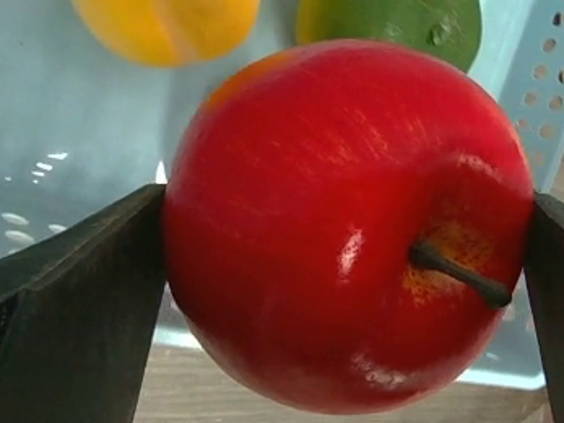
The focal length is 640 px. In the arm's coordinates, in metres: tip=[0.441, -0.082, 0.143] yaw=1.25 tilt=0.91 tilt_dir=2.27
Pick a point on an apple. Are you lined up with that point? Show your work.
Apple: pixel (350, 191)
Spot straight below the gripper: (343, 202)
Gap right in the picture ≈ -0.023 m
Gap up in the picture ≈ 0.013 m
Picture right, in the arm's axes = (cos(yaw), sin(yaw)) = (cos(1.25), sin(1.25)) = (0.315, 0.949)
Picture up, in the arm's axes = (-sin(yaw), cos(yaw)) = (-0.949, 0.315)
Move = gap right * picture right + gap up * picture up = -0.023 * (0.315, 0.949) + 0.013 * (-0.949, 0.315) = (-0.020, -0.018) m
New position = tip + move = (0.441, -0.082) + (-0.020, -0.018) = (0.421, -0.100) m
Distance to move = sqrt((-0.020)^2 + (-0.018)^2) = 0.027 m
Lined up (within 0.02 m)? 0.027 >= 0.02, so no
